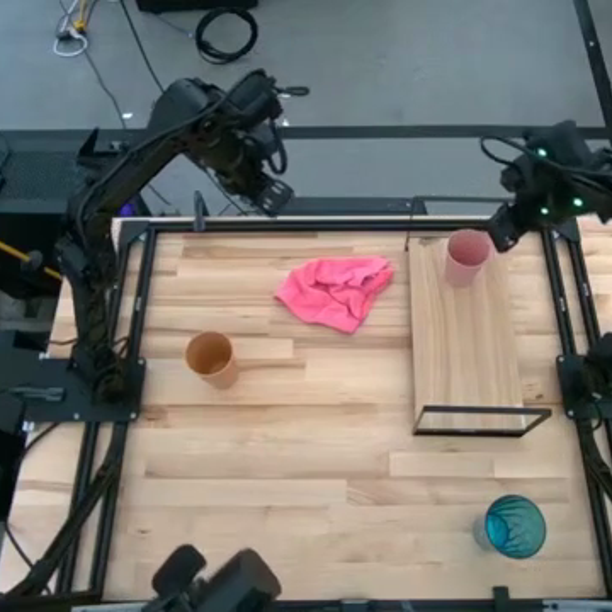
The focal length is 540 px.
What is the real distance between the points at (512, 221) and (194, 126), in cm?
46.8
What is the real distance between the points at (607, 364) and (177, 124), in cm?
75.4
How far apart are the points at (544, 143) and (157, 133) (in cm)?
50.5
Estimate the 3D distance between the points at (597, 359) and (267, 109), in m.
0.663
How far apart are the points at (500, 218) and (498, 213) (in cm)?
1.2
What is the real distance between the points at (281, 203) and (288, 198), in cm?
1.4
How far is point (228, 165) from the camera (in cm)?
77.8
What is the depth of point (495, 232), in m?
0.799
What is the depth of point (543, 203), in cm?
79.0
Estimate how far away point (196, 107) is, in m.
0.662
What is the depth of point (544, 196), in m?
0.784
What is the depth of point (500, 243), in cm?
80.4
